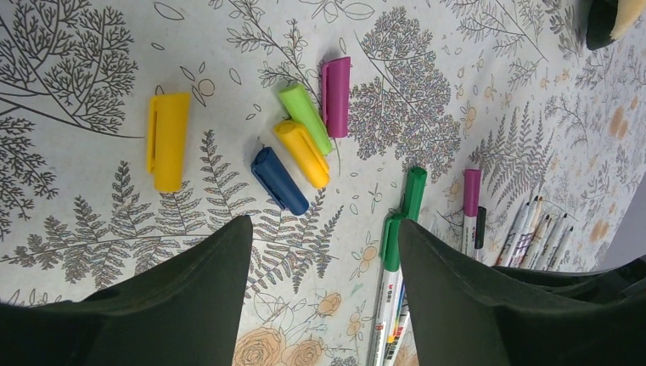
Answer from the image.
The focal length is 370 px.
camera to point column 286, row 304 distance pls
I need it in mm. 223 millimetres
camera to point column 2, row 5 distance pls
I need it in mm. 117 millimetres
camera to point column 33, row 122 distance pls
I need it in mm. 129 millimetres
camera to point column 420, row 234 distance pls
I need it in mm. 118 millimetres
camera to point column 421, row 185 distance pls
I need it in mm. 246 millimetres
